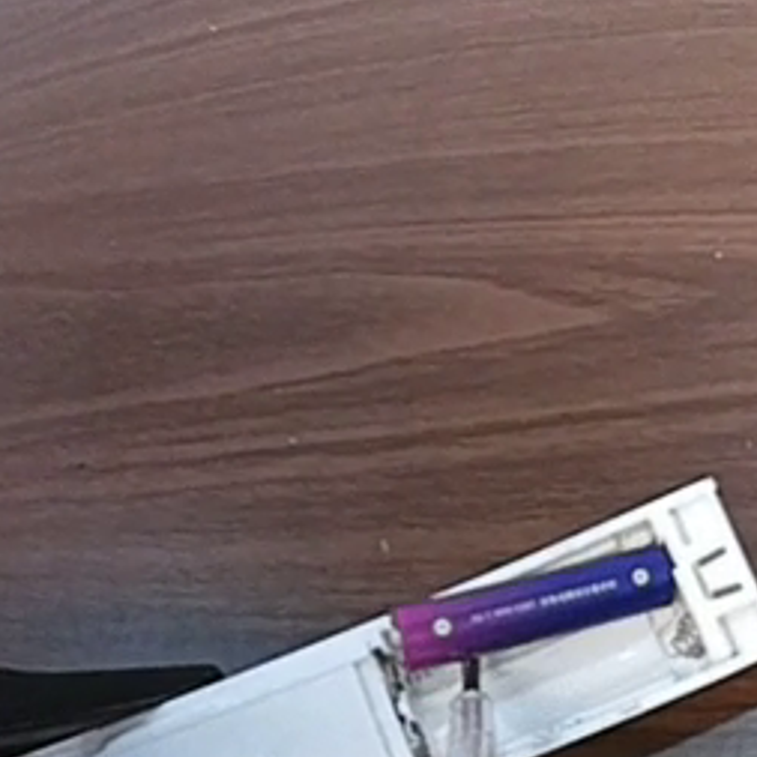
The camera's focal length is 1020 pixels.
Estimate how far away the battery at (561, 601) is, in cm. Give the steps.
Physical span ≈ 4.0 cm
Edges: (403, 641), (670, 574)
Span in pixels = √((670 − 403)² + (641 − 574)²) = 275 px
Distance from the camera = focal length × physical span / span in pixels = 1020 × 4.0 / 275 = 14.8 cm
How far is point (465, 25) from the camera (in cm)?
28.6
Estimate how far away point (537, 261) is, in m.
0.227
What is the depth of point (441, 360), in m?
0.219
